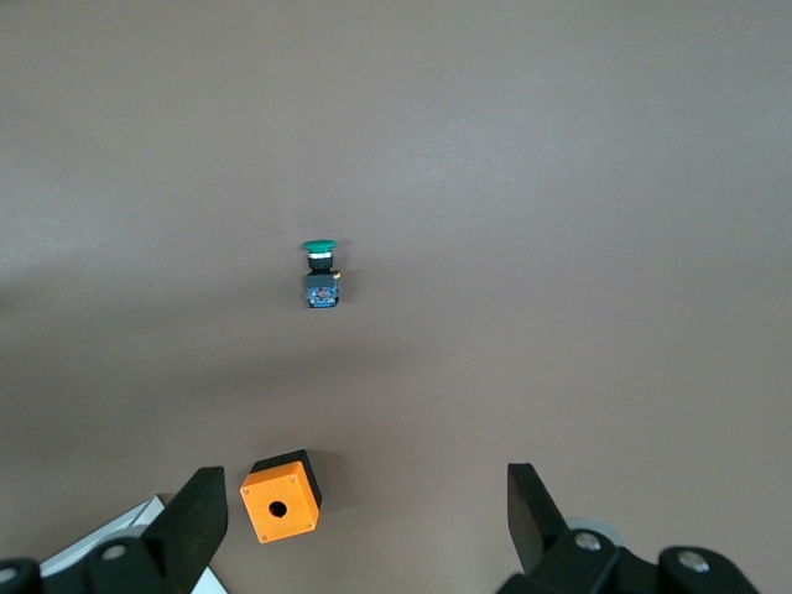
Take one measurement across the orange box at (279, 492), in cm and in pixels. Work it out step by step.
Real size: about 10.1 cm
Edges: (268, 458), (294, 535)
Size in pixels = sqrt((294 - 268)^2 + (535 - 458)^2) = 81 px
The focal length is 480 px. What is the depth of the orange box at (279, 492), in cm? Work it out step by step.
Depth = focal length * real size / size in pixels = 480 * 10.1 / 81 = 59.9 cm
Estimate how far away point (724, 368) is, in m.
0.61
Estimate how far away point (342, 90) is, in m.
0.55
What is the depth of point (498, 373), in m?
0.61
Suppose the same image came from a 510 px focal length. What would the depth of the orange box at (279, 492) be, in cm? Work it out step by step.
Depth = focal length * real size / size in pixels = 510 * 10.1 / 81 = 63.6 cm
